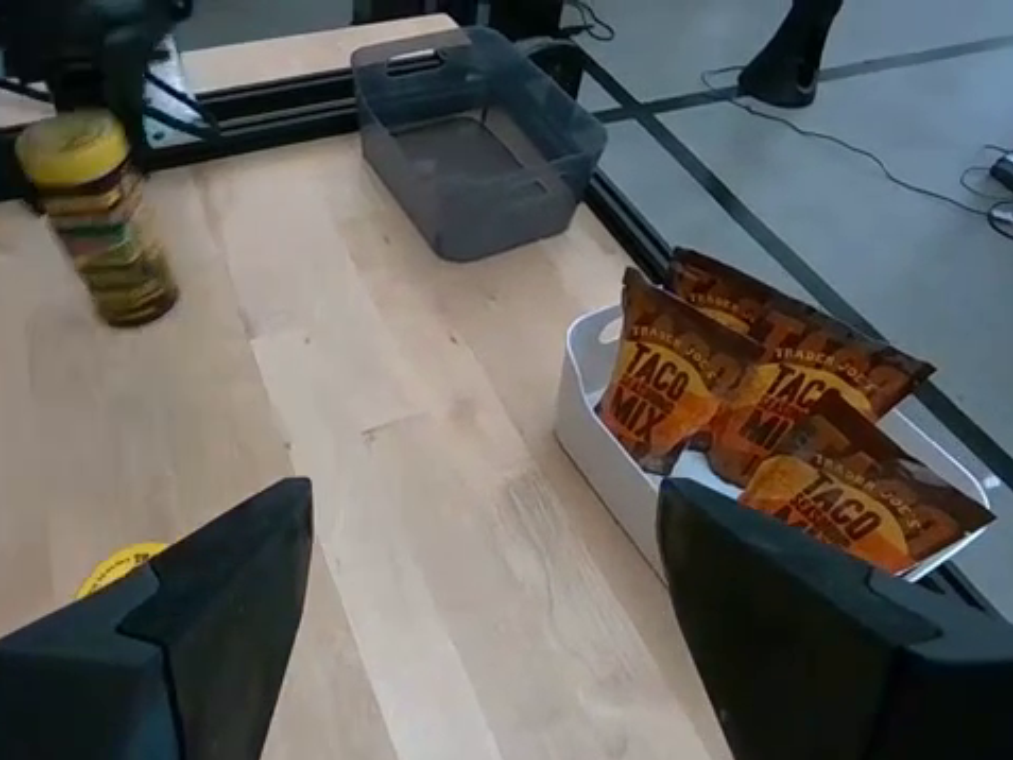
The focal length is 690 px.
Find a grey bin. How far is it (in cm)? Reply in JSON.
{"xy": [483, 145], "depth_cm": 62.3}
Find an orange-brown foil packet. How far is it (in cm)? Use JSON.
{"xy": [822, 357], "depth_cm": 34.3}
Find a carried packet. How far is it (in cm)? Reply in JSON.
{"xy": [842, 485], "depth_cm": 31.6}
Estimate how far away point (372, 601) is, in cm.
36.7
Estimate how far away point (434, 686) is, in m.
0.342
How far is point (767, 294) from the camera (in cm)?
34.6
